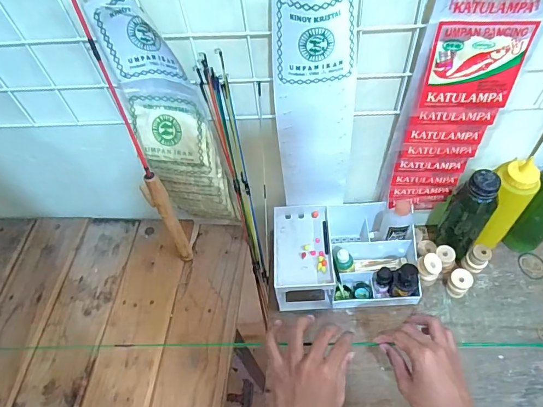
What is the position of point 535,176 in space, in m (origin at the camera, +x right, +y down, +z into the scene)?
(0.379, -0.039, 0.539)

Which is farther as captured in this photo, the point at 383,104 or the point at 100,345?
the point at 100,345

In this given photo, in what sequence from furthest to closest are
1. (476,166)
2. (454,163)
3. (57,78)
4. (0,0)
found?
(476,166), (454,163), (57,78), (0,0)

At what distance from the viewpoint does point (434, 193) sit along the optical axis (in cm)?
60.3

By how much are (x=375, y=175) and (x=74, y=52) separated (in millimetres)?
432

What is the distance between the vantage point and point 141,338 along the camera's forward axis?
1.846 feet

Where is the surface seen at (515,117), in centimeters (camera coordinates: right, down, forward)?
(33.8, -11.8, 52.2)

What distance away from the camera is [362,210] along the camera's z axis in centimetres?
67.6

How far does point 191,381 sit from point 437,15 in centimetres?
51.8

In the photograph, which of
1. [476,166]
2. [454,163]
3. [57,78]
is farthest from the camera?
[476,166]

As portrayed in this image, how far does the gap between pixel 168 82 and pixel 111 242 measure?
32.3cm

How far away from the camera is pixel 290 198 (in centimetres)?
63.2

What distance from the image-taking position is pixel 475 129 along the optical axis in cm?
47.7

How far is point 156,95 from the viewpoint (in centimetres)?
46.6

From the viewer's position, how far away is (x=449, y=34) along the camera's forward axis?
0.389 m

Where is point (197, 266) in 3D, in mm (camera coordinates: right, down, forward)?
(-114, 98, 619)

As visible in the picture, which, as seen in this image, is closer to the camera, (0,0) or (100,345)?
(0,0)

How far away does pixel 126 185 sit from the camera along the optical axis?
2.052 feet

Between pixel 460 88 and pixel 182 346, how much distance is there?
48.2 cm

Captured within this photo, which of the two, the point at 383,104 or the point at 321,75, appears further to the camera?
the point at 383,104

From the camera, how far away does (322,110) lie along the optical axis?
45.3cm

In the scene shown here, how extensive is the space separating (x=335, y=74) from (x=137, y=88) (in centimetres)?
22.6

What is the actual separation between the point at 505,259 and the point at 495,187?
0.669 ft
